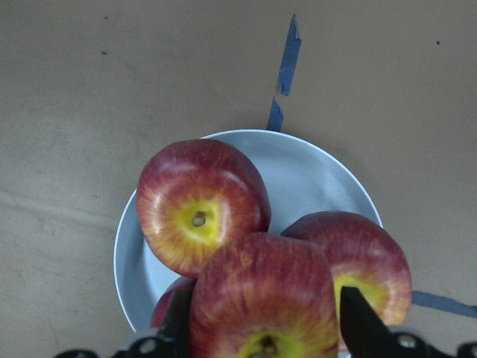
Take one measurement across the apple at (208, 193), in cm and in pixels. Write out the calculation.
Real span ≈ 6.9 cm
Edges: (145, 235), (253, 164)
Span in the image = √((253 − 145)² + (235 − 164)²) = 129 px
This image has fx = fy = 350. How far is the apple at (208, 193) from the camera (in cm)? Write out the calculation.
Depth = focal length × real span ÷ span in the image = 350 × 6.9 ÷ 129 = 18.7 cm
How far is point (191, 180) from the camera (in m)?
0.17
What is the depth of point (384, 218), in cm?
24.2
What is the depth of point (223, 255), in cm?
13.8
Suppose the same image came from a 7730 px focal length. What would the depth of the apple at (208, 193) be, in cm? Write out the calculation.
Depth = focal length × real span ÷ span in the image = 7730 × 6.9 ÷ 129 = 413.5 cm
